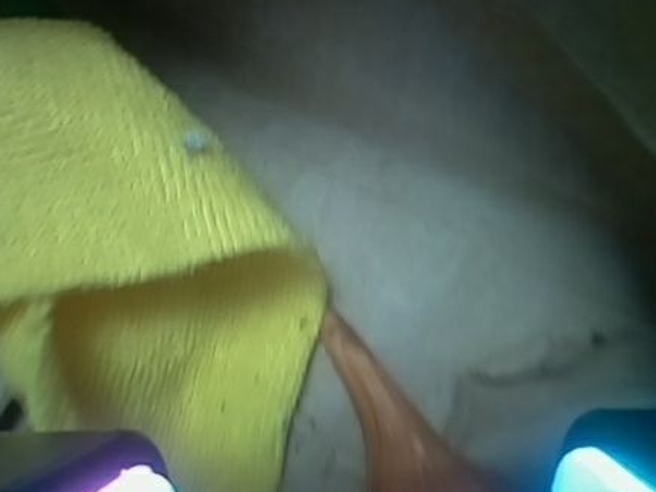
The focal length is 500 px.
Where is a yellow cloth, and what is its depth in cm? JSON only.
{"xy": [63, 204], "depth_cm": 9.0}
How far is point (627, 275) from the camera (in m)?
0.119
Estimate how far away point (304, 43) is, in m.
0.121
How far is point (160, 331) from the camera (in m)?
0.114
